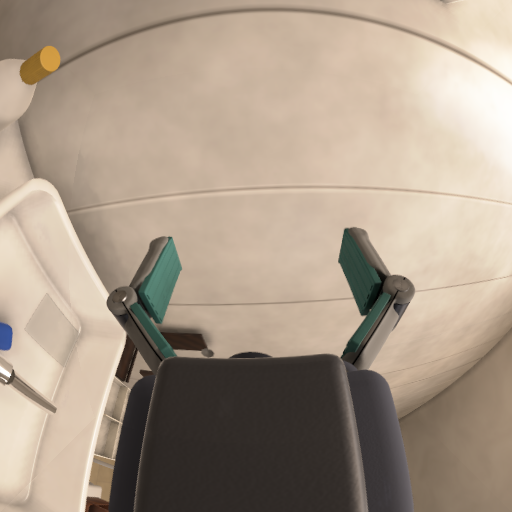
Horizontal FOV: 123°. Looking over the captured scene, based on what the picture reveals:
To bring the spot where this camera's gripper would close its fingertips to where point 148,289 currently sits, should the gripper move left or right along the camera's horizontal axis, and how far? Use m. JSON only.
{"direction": "left", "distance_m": 0.050}

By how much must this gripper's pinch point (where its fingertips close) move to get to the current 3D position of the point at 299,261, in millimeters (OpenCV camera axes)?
(75, 14, 279)

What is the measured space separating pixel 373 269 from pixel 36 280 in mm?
490

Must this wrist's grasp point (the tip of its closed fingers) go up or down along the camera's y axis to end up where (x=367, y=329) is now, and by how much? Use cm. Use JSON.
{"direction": "down", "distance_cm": 3.1}

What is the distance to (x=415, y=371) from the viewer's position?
821 millimetres

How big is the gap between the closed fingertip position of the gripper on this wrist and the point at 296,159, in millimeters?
216

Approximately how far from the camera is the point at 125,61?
8.08 inches

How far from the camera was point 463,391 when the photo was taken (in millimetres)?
1001

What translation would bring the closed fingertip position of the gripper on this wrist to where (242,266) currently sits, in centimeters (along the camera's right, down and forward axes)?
(-2.5, 2.3, 28.6)

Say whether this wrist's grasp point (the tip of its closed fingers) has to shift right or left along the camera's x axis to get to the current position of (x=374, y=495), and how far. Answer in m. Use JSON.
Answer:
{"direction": "right", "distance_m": 0.023}

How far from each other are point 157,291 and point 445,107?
428mm

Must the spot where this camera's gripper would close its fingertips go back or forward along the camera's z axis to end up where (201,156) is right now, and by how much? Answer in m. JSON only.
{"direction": "forward", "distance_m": 0.164}

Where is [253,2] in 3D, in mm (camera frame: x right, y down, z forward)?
(-3, -301, 168)

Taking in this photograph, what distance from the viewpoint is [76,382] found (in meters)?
0.318

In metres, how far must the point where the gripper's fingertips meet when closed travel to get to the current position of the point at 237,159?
0.211

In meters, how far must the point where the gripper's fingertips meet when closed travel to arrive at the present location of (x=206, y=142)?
0.221

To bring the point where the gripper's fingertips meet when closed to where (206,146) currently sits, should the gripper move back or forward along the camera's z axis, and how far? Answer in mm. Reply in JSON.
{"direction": "forward", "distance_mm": 155}

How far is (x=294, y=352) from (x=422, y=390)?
1204 millimetres

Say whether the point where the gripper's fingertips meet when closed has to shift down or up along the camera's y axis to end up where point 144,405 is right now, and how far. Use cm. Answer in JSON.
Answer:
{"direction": "down", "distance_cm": 4.1}

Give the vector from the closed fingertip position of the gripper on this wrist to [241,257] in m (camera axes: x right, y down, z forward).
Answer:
(-0.026, 0.007, 0.273)
